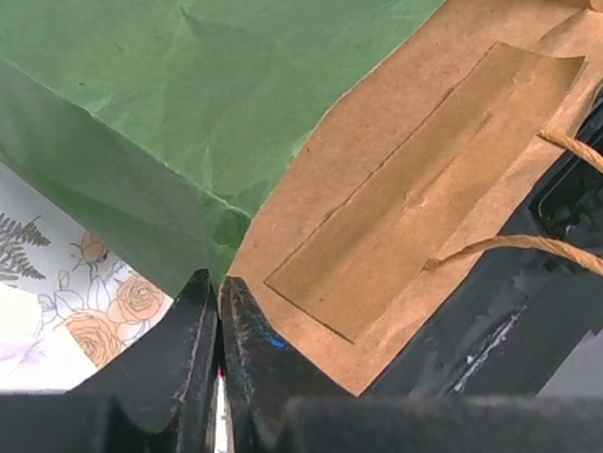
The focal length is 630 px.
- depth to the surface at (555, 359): 0.49 m.
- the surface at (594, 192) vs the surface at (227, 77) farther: The surface at (594, 192).
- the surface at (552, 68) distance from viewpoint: 0.27 m.
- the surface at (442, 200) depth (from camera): 0.25 m.
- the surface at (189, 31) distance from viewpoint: 0.13 m.
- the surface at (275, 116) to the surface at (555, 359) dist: 0.44 m.
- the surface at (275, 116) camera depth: 0.11 m.
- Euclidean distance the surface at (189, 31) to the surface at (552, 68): 0.19 m.
